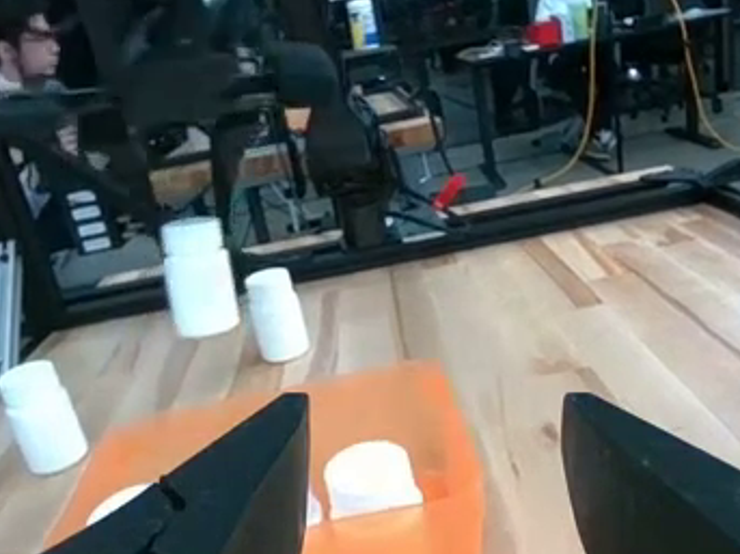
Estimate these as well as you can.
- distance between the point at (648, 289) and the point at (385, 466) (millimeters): 361
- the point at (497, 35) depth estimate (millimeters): 3808
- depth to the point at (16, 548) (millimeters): 400
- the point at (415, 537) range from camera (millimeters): 278
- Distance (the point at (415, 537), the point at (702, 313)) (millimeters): 332
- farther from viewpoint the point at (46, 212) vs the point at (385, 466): point at (46, 212)
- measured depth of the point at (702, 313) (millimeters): 508
